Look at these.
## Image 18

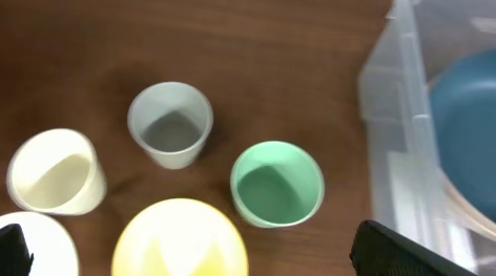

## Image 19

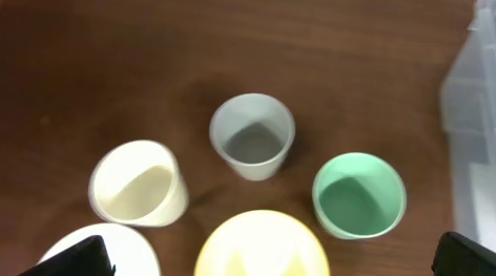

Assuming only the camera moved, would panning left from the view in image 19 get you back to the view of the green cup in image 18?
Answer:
no
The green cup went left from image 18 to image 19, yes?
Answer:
no
